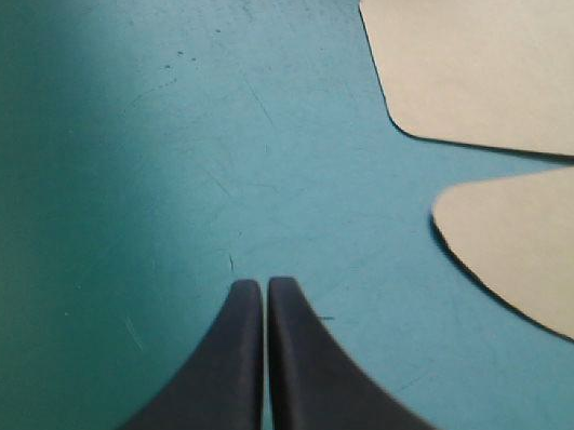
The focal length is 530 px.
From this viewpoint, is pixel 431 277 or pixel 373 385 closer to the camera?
pixel 373 385

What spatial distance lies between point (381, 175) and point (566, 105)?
0.375 feet

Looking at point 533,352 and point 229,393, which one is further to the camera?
point 533,352

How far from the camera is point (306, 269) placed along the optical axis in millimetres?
257

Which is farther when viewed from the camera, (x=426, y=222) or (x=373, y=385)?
(x=426, y=222)

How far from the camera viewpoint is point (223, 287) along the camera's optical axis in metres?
0.252

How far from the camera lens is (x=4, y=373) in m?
0.232

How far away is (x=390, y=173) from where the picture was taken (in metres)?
0.283

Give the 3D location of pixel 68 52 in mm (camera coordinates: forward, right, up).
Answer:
(312, -131, 98)

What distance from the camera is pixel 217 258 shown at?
0.258 metres

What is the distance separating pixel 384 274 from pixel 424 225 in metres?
0.034

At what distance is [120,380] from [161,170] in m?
0.105

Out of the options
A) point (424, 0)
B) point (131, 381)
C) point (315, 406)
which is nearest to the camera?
point (315, 406)

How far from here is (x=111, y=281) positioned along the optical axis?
0.823 feet

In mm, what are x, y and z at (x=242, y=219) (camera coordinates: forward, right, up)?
(267, -22, -2)

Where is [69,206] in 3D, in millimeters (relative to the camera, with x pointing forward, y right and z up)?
(267, -110, 4)

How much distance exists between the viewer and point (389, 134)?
0.294m

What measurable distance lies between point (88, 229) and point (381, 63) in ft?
0.618

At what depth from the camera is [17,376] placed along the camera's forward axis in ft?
0.759

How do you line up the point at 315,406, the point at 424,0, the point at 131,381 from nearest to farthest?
the point at 315,406 < the point at 131,381 < the point at 424,0

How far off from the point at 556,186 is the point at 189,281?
0.620 feet

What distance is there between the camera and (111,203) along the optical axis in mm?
268

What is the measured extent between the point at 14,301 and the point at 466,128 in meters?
0.244
